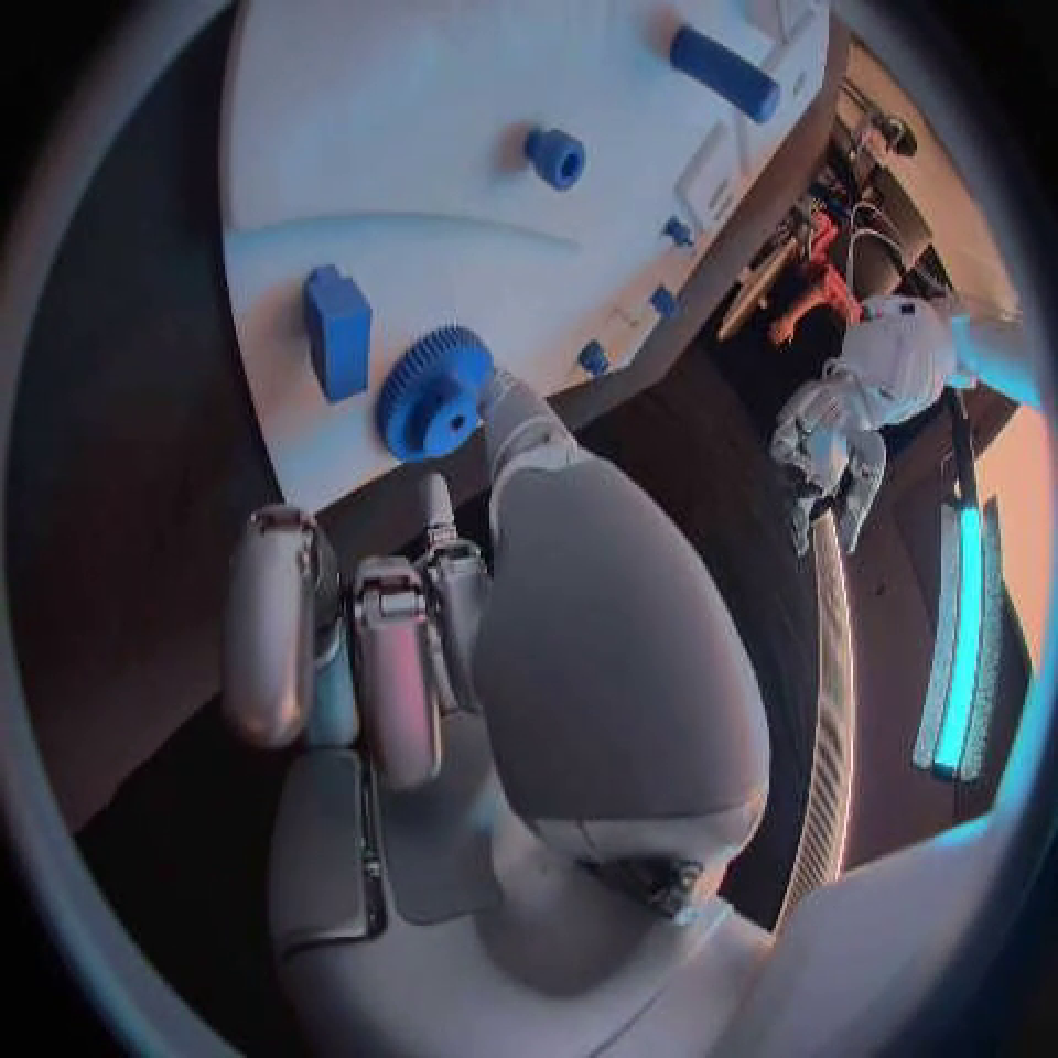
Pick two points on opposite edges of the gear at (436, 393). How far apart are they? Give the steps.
True size ~ 5.8 cm
Edges: (395, 457), (475, 336)
Size in pixels = sqrt((475 - 395)**2 + (457 - 336)**2) = 145 px
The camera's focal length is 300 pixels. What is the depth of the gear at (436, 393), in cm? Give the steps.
Depth = focal length * true size / size in pixels = 300 * 5.8 / 145 = 12.0 cm
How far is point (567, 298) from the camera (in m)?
0.161
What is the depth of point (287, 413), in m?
0.087
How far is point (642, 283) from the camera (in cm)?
20.9
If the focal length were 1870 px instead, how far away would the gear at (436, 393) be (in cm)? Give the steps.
Depth = focal length * true size / size in pixels = 1870 * 5.8 / 145 = 74.8 cm
